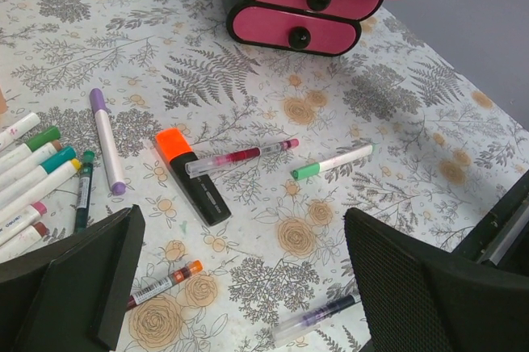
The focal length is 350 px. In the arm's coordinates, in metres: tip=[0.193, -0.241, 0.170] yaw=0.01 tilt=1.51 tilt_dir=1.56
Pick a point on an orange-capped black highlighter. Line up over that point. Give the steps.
Orange-capped black highlighter: at (175, 151)
Spot straight below the gripper: (187, 305)
Offset right in the picture ≈ -0.028 m
Offset up in the picture ≈ 0.137 m
Picture right, in the arm's axes = (cos(yaw), sin(yaw)) = (cos(0.01), sin(0.01)) = (1.000, 0.010)
Picture up, in the arm's axes = (-sin(yaw), cos(yaw)) = (-0.010, 1.000)
Move = offset right × picture right + offset up × picture up = -0.028 × (1.000, 0.010) + 0.137 × (-0.010, 1.000) = (-0.029, 0.137) m
Target = tip + move = (0.193, -0.241) + (-0.029, 0.137) = (0.164, -0.104) m
Distance to move = √((-0.029)² + 0.137²) = 0.140 m
Lined up before moving (within 0.02 m)? 0.140 ≥ 0.02, so no
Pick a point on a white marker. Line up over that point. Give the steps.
White marker: at (111, 157)
Spot straight below the gripper: (187, 305)
Offset right in the picture ≈ -0.084 m
Offset up in the picture ≈ 0.120 m
Picture right, in the arm's axes = (cos(yaw), sin(yaw)) = (cos(0.01), sin(0.01)) = (1.000, 0.010)
Picture up, in the arm's axes = (-sin(yaw), cos(yaw)) = (-0.010, 1.000)
Move = offset right × picture right + offset up × picture up = -0.084 × (1.000, 0.010) + 0.120 × (-0.010, 1.000) = (-0.085, 0.119) m
Target = tip + move = (0.193, -0.241) + (-0.085, 0.119) = (0.108, -0.122) m
Distance to move = √((-0.085)² + 0.119²) = 0.146 m
Lined up before moving (within 0.02 m)? 0.146 ≥ 0.02, so no
